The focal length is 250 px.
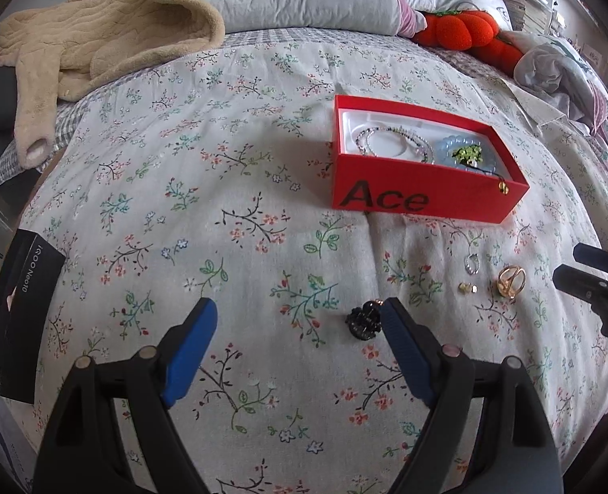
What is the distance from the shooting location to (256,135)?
9.78 inches

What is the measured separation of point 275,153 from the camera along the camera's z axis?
8.80 inches

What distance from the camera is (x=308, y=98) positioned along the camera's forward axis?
1.042 feet

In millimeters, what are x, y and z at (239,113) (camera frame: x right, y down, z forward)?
(-84, -175, 286)

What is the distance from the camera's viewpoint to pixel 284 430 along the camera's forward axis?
0.381 ft

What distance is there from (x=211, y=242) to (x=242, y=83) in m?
0.310

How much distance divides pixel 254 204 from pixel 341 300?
0.333 ft

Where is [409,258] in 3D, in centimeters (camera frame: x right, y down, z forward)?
(8.1, 0.9, 17.7)

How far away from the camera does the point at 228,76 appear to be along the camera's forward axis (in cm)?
33.0

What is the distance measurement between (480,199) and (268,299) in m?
0.186

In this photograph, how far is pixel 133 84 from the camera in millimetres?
320

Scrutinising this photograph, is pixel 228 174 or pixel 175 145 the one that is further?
pixel 175 145

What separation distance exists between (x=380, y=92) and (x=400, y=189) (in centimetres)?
26.0

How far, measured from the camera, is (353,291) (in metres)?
0.167

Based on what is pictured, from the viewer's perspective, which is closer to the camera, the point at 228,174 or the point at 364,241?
the point at 364,241

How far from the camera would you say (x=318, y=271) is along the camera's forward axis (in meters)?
0.172

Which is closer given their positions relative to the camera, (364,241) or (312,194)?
(364,241)

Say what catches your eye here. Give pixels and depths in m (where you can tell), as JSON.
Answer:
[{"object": "black clip", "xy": [363, 323], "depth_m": 0.141}, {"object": "silver ring", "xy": [472, 263]}]
